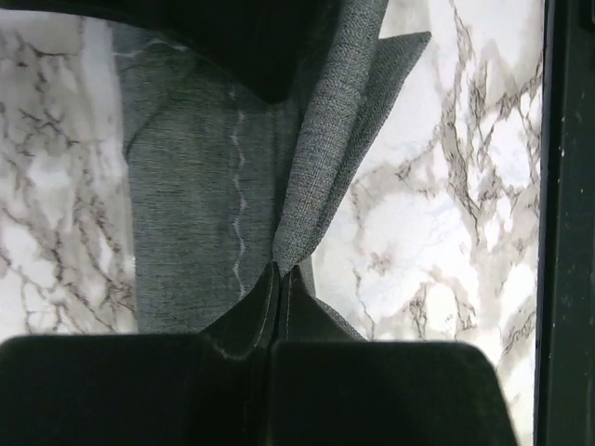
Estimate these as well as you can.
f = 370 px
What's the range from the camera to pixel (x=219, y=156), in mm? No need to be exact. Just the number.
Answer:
185
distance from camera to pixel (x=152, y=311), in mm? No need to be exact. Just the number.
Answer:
182
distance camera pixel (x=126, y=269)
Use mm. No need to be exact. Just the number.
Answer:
184
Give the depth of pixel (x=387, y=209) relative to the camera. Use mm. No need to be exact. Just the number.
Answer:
232
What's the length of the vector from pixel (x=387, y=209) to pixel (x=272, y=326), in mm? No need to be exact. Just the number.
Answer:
164
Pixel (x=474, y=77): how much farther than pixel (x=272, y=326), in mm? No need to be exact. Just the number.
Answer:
165
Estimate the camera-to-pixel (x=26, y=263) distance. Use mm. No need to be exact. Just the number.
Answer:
169
